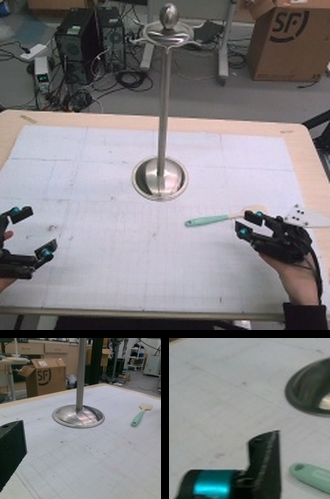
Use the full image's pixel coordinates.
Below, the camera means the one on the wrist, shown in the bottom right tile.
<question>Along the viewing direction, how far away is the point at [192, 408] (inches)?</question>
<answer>15.2</answer>
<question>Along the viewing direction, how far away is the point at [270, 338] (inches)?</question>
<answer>21.2</answer>
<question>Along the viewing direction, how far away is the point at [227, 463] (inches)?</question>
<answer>10.7</answer>
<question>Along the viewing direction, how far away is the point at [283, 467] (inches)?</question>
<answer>9.6</answer>
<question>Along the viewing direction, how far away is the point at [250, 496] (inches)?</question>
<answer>2.8</answer>
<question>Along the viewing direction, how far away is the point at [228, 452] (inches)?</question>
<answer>11.2</answer>
